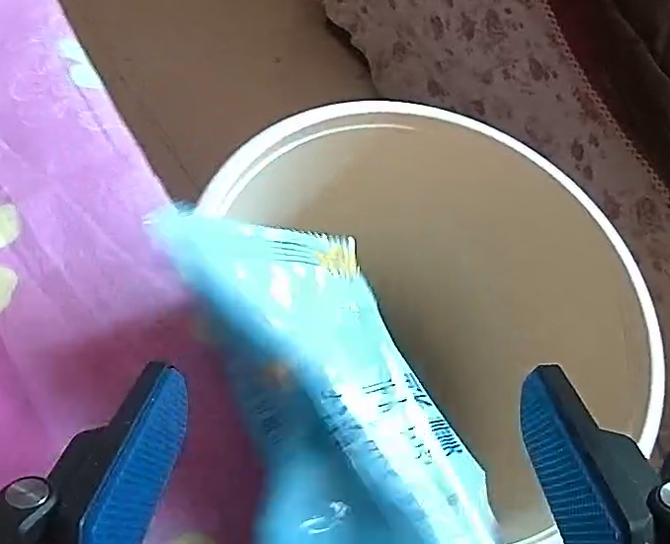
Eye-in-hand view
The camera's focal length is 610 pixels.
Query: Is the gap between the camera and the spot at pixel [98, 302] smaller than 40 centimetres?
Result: yes
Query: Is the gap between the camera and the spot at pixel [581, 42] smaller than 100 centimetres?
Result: yes
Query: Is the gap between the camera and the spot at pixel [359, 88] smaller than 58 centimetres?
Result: no
